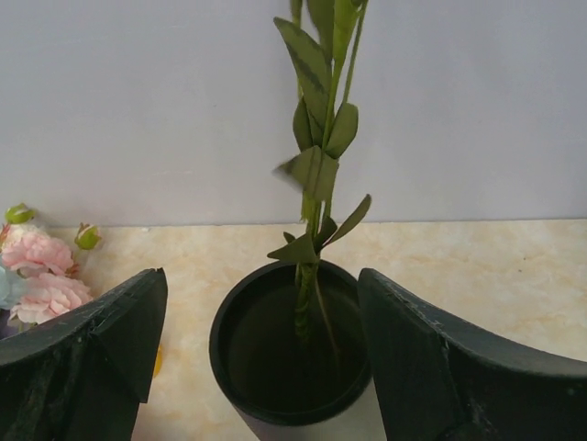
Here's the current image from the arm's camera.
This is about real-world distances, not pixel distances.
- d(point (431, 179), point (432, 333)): 31 cm
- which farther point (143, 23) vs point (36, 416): Point (143, 23)
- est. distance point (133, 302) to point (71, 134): 32 cm
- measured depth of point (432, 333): 9 cm
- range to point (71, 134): 36 cm
